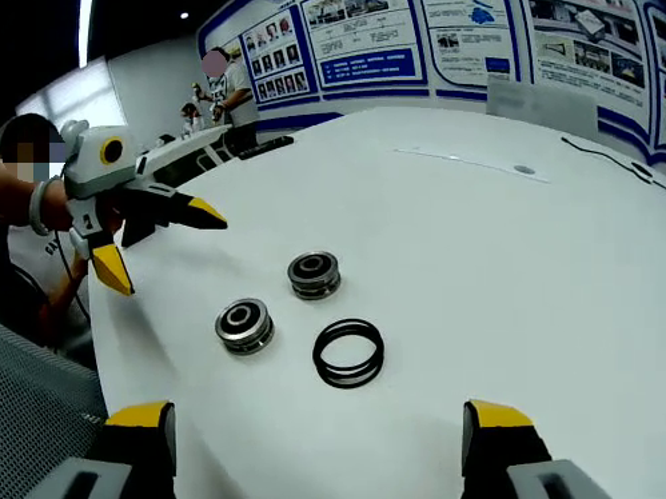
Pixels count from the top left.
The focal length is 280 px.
<question>How much depth separates point 517,388 from point 451,166, in inches?</question>
<answer>About 11.6 inches.</answer>
<question>How much depth separates point 437,283 from point 471,183, in inches?</question>
<answer>About 5.8 inches.</answer>
<question>How much depth separates point 226,486 from point 291,356, in inches?</question>
<answer>About 2.9 inches.</answer>
<question>I need to know: is point 499,263 over 20 inches from the camera?</question>
<answer>No.</answer>
